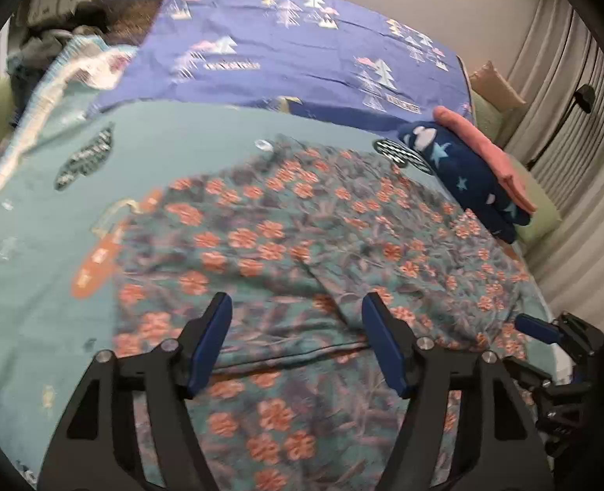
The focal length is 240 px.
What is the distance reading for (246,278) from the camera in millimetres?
165

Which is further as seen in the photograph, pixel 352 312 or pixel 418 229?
pixel 418 229

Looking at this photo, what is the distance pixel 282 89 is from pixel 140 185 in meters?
0.47

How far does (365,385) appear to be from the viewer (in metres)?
0.14

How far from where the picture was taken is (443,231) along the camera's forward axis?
0.28 metres

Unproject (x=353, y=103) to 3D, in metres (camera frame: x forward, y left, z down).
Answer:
(0.600, -0.153, -0.409)

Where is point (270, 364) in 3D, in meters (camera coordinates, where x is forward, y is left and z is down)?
(0.132, 0.019, 0.072)

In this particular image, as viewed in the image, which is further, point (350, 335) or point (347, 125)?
point (347, 125)

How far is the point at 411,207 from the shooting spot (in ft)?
0.95

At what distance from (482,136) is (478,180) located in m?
0.09

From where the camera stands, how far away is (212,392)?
0.375ft

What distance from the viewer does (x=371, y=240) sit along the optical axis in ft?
0.74

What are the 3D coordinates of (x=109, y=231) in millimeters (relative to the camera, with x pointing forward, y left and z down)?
(200, 208, -13)

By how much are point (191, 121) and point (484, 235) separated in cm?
47.9

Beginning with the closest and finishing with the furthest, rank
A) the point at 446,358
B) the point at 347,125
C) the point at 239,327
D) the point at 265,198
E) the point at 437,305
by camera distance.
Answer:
the point at 446,358 → the point at 239,327 → the point at 437,305 → the point at 265,198 → the point at 347,125

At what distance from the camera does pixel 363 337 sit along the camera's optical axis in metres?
0.16

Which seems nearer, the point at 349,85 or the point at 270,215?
the point at 270,215

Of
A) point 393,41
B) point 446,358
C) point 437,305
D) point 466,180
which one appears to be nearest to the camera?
point 446,358

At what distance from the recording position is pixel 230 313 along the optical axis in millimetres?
111

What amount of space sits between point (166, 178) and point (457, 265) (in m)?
0.36

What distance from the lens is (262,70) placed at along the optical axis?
0.55 m

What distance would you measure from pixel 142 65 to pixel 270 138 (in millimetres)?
680

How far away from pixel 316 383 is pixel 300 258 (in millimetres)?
96
